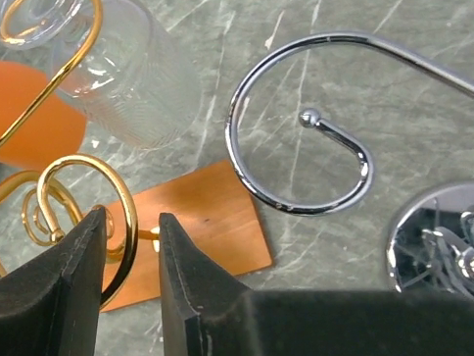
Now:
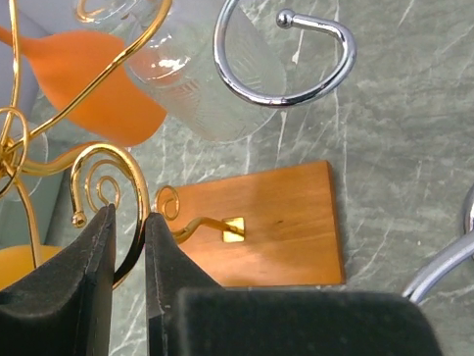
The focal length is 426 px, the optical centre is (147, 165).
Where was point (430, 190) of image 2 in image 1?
[365, 202]
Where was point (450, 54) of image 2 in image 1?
[413, 75]
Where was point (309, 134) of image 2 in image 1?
[268, 125]
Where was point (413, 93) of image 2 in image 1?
[371, 106]
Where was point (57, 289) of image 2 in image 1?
on the gripper
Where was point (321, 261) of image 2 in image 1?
[256, 251]
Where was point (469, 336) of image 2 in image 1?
hidden
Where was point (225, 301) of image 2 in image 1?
on the gripper
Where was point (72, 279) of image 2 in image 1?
on the gripper
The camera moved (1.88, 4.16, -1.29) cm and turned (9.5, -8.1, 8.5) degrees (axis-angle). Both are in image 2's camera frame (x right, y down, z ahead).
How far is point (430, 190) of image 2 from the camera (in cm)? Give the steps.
In image 1: (365, 202)
Lens distortion: small
Without the rotation = (365, 202) rotated by (-9.5, 8.1, -8.5) degrees = (463, 240)
Disparity in y = 240 - 190 = 50 px
Pixels from centre = 240 - 165 = 75 px
Depth = (focal length * move down - pixels from centre * move ahead) / disparity = (426 * 4.16 - 75 * (-1.29)) / 50 = (1772.16 - (-96.75)) / 50 = 1868.91 / 50 = 37.4 cm
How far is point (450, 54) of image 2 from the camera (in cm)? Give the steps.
In image 1: (413, 75)
Lens distortion: small
Without the rotation = (413, 75) rotated by (-9.5, 8.1, -8.5) degrees = (482, 96)
Disparity in y = 96 - 54 = 42 px
Pixels from centre = 96 - 165 = -69 px
Depth = (focal length * move down - pixels from centre * move ahead) / disparity = (426 * 4.16 - (-69) * (-1.29)) / 42 = (1772.16 - 89.01) / 42 = 1683.15 / 42 = 40.1 cm
